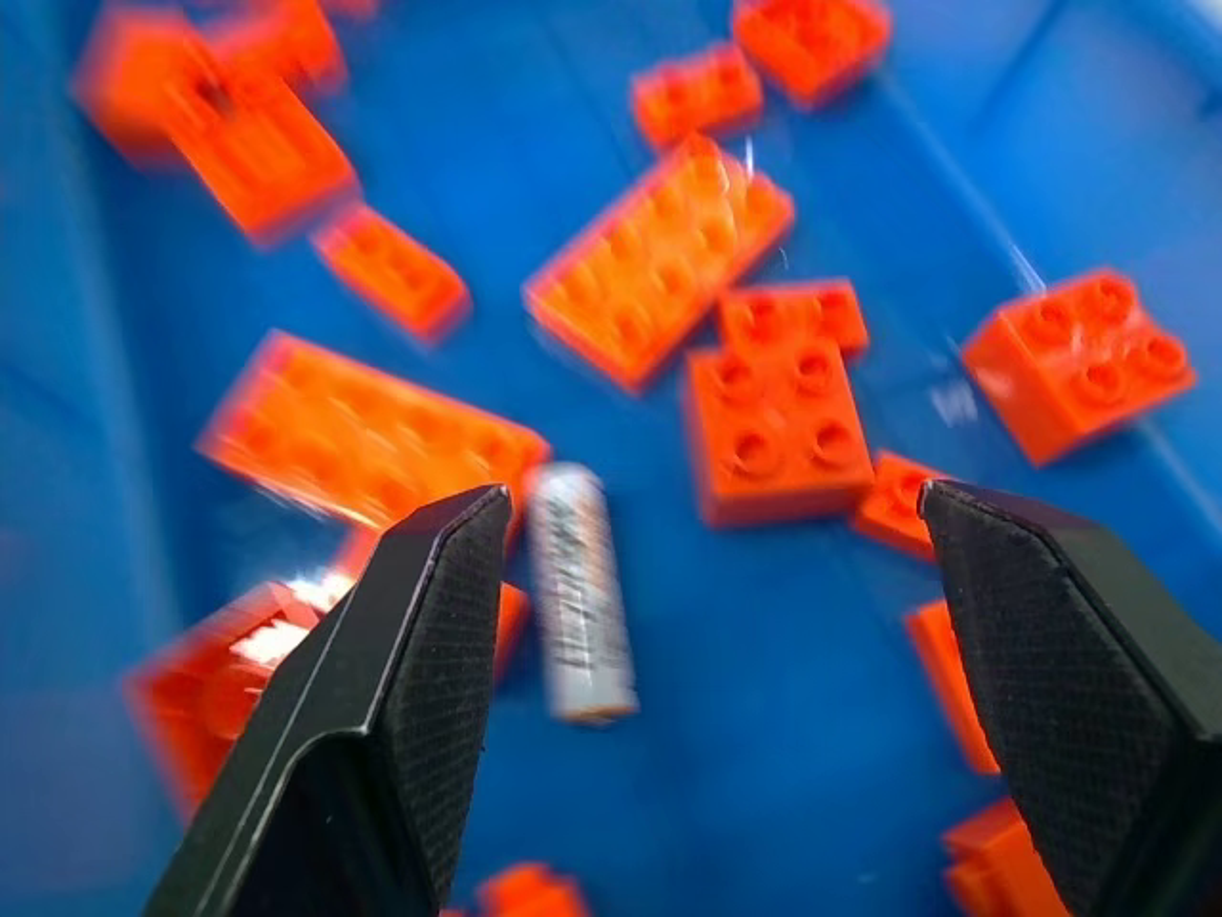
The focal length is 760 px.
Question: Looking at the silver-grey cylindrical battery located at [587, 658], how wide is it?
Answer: 16 mm.

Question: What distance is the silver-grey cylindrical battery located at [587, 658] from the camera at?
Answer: 137 mm.

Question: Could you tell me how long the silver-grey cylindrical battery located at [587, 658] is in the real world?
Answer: 50 mm.

